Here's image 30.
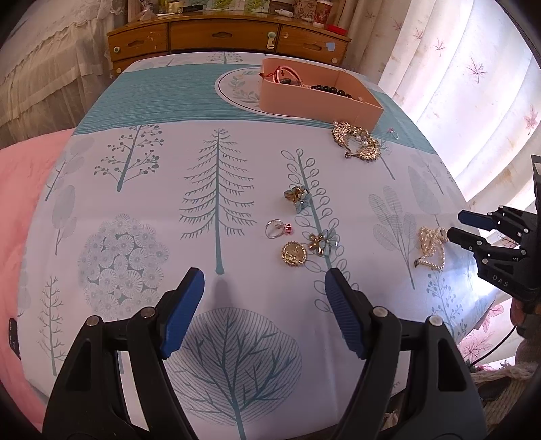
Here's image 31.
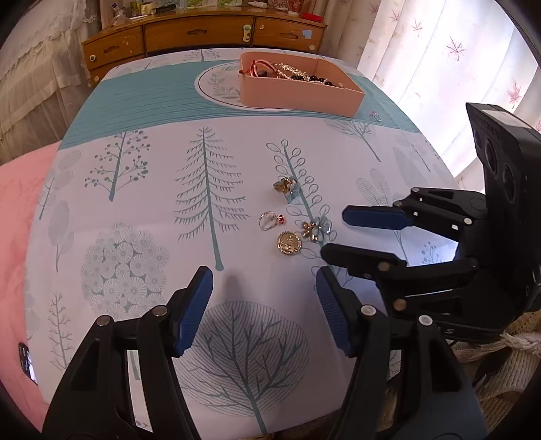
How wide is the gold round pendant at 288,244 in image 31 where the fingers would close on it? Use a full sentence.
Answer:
The span of the gold round pendant at 288,244 in image 31 from edge to edge is 2.0 cm.
